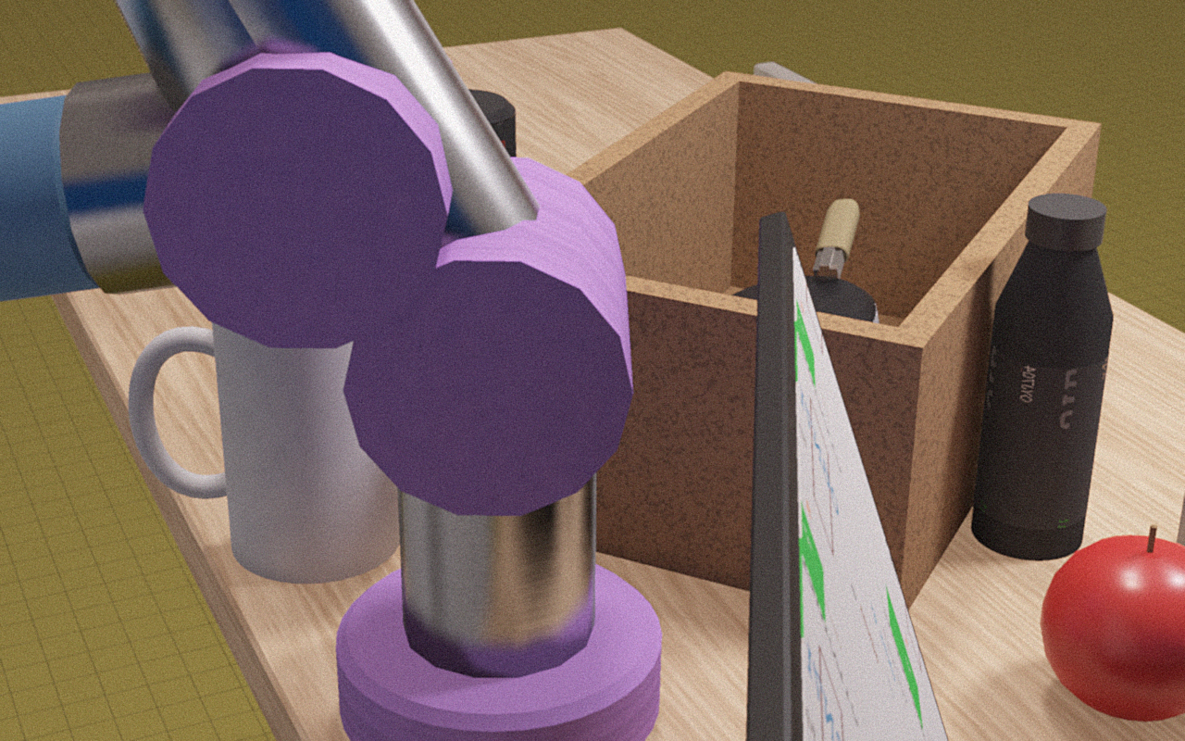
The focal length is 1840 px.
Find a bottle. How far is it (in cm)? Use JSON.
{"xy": [1045, 385], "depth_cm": 72.6}
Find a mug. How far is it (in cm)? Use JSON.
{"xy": [278, 458], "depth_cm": 71.5}
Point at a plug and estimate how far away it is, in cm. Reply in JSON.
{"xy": [835, 239], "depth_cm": 87.7}
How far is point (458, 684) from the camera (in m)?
0.616
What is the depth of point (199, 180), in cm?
52.7
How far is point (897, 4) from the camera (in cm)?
462.3
